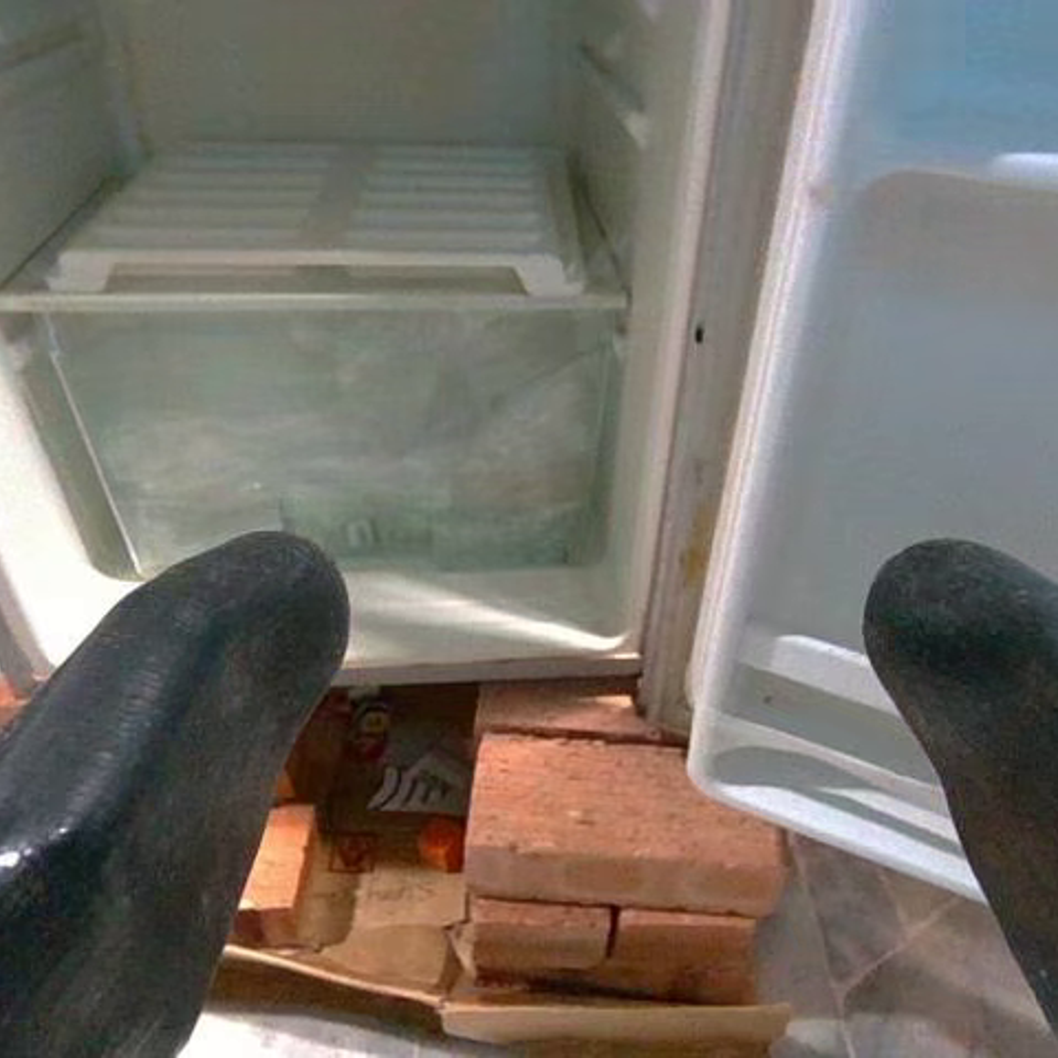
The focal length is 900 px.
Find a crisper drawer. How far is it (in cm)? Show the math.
Position in the image: (413, 439)
Edge pixels: (87, 443), (608, 439)
Apparent size = sqrt((608 - 87)^2 + (443 - 439)^2) = 521 px
Actual size ≈ 35.5 cm
Distance from the camera = focal length * actual size / apparent size = 900 * 35.5 / 521 = 61.3 cm
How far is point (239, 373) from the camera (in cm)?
58.2
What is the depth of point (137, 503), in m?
0.639
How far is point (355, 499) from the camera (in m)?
0.658
